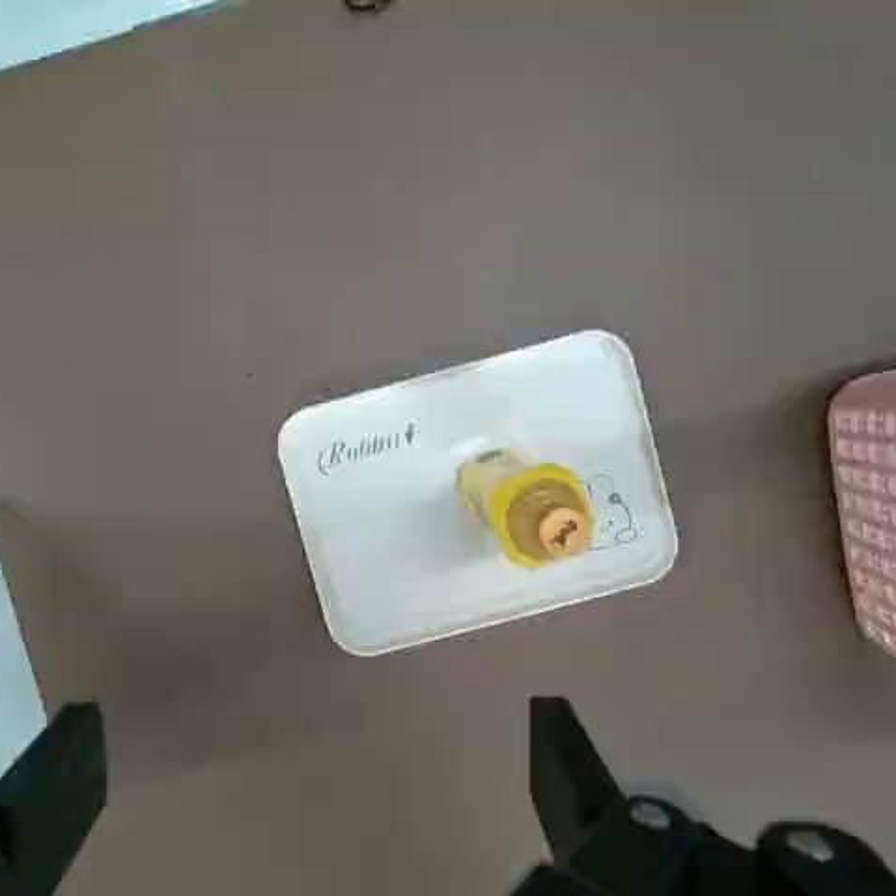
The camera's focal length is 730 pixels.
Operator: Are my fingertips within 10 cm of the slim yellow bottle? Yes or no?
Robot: No.
